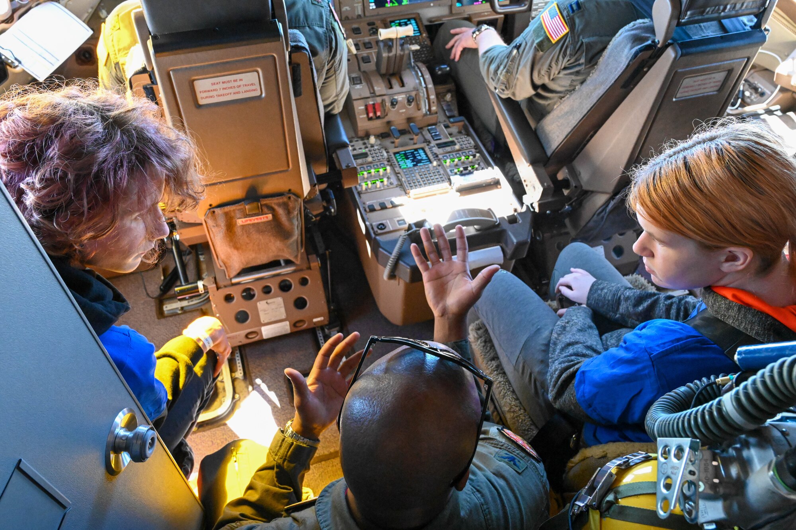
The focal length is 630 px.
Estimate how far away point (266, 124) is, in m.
1.129
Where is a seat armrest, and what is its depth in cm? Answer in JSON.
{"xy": [523, 149], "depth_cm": 155.6}
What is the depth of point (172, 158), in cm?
95.0
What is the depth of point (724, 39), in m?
1.217
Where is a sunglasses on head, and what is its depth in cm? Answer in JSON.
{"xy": [436, 354], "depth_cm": 71.7}
